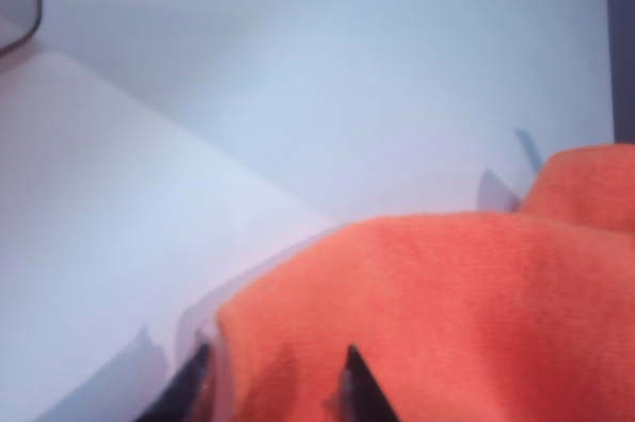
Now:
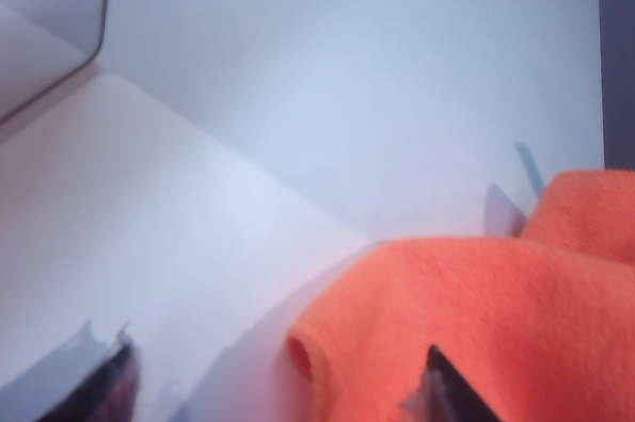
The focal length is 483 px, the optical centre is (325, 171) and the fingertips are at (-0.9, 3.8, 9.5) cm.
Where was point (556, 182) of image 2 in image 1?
[550, 162]
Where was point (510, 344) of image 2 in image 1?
[495, 326]
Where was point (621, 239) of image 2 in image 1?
[620, 214]
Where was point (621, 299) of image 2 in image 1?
[617, 270]
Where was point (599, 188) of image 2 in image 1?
[592, 163]
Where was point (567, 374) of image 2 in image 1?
[558, 354]
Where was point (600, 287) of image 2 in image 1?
[594, 257]
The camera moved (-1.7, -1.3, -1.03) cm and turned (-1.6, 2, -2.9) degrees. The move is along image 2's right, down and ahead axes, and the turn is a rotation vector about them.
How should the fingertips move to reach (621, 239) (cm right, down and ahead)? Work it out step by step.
In image 1: (620, 214)
Lens distortion: small
Corrected for the turn = (620, 214) rotated by (1.6, -2, 2.9) degrees = (595, 214)
Parallax in x = 595 - 621 = -26 px
Pixels from centre = 595 - 325 = 270 px
Depth = (focal length · move right - pixels from centre · move ahead) / parallax = (483 · (-1.7) - 270 · (-1.03)) / (-26) = (-821.1 - (-278.1)) / (-26) = -543 / (-26) = 20.9 cm
Right of the camera = (x - centre x) · depth / focal length = (621 - 325) · 20.9 / 483 = 12.8 cm
Down from the camera = (y - centre y) · depth / focal length = (239 - 171) · 20.9 / 483 = 2.9 cm
From the fingertips = (right, down, depth) - fingertips = (12.8, 2.9, 20.9) - (-0.9, 3.8, 9.5) = (13.7, -0.9, 11.4) cm
Between the fingers? no
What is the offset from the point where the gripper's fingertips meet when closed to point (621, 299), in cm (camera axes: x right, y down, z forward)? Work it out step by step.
In image 1: (617, 270)
Lens distortion: small
Corrected for the turn = (617, 270) rotated by (1.6, -2, 2.9) degrees = (588, 268)
Parallax in x = 588 - 621 = -33 px
Pixels from centre = 588 - 325 = 263 px
Depth = (focal length · move right - pixels from centre · move ahead) / parallax = (483 · (-1.7) - 263 · (-1.03)) / (-33) = (-821.1 - (-270.89)) / (-33) = -550.21 / (-33) = 16.7 cm
Right of the camera = (x - centre x) · depth / focal length = (621 - 325) · 16.7 / 483 = 10.2 cm
Down from the camera = (y - centre y) · depth / focal length = (299 - 171) · 16.7 / 483 = 4.4 cm
From the fingertips = (right, down, depth) - fingertips = (10.2, 4.4, 16.7) - (-0.9, 3.8, 9.5) = (11.1, 0.6, 7.2) cm
Between the fingers? no
